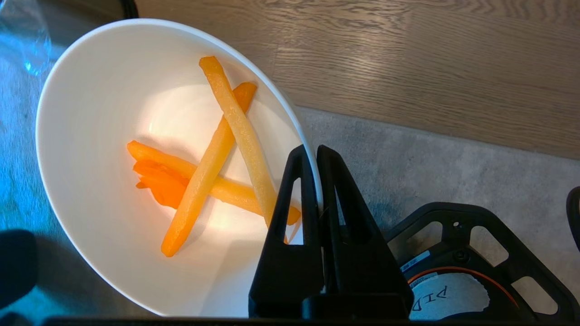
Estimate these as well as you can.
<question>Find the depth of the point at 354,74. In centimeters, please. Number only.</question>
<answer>70.3</answer>
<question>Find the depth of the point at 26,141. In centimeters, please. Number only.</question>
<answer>92.7</answer>
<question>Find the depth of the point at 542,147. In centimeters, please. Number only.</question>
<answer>65.6</answer>
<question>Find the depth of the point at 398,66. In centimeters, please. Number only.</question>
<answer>68.2</answer>
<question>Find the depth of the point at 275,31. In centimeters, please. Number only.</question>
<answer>71.8</answer>
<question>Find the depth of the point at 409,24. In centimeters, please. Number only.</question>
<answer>66.2</answer>
